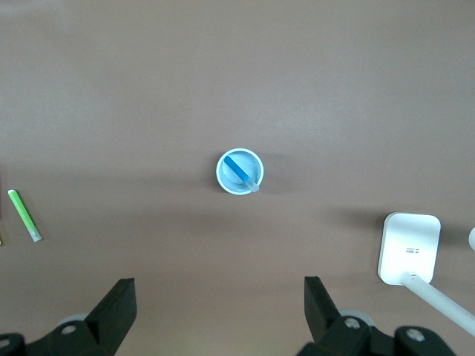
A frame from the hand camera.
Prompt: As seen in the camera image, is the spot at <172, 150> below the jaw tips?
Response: No

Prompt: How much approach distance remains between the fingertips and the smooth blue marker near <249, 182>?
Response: 40.9 centimeters

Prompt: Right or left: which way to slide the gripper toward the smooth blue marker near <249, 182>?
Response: Right

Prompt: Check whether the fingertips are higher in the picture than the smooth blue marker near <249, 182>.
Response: No

